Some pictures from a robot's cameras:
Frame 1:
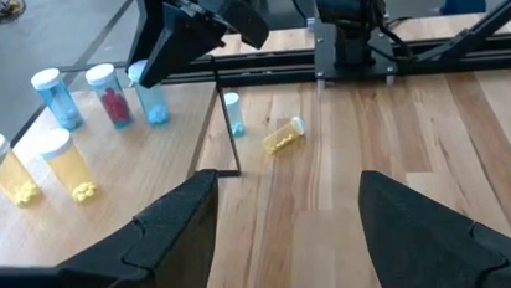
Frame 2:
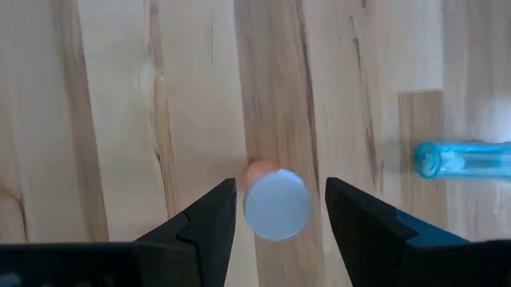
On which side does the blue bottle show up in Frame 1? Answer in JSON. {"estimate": "left"}
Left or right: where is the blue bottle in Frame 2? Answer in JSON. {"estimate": "right"}
